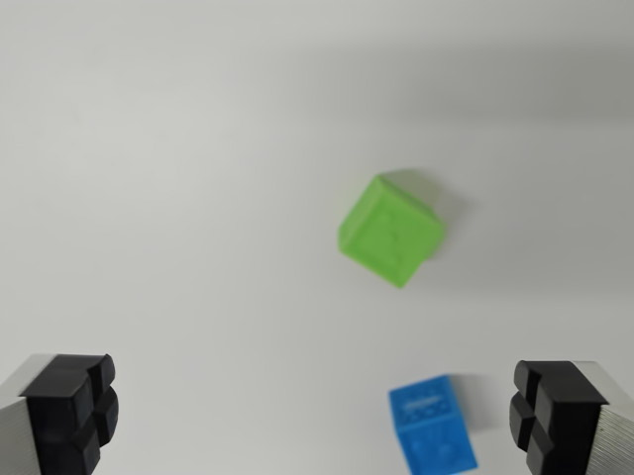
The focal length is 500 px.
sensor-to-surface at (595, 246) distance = 15.6 in
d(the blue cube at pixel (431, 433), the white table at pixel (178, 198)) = 10.7 in
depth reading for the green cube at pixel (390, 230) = 13.6 in
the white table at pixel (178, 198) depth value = 15.6 in
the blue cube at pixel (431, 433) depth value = 15.5 in
